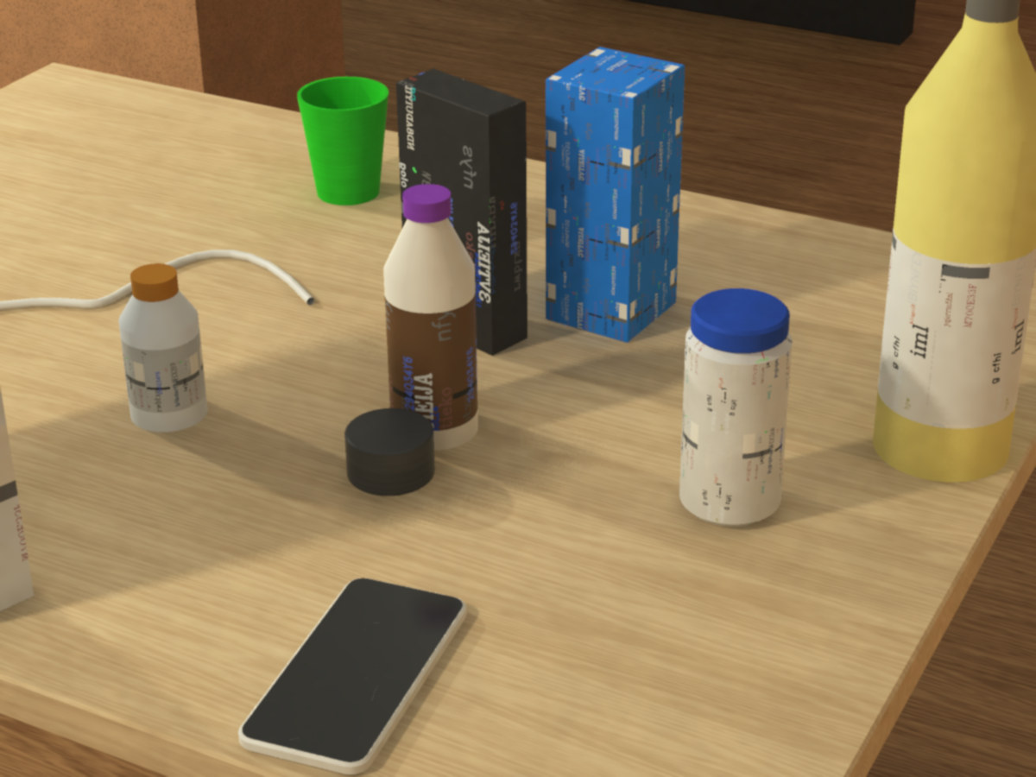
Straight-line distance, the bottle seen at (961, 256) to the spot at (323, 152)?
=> The straight-line distance between the bottle seen at (961, 256) and the spot at (323, 152) is 0.61 metres.
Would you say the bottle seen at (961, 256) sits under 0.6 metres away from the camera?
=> No.
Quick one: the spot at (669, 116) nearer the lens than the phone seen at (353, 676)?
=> No.
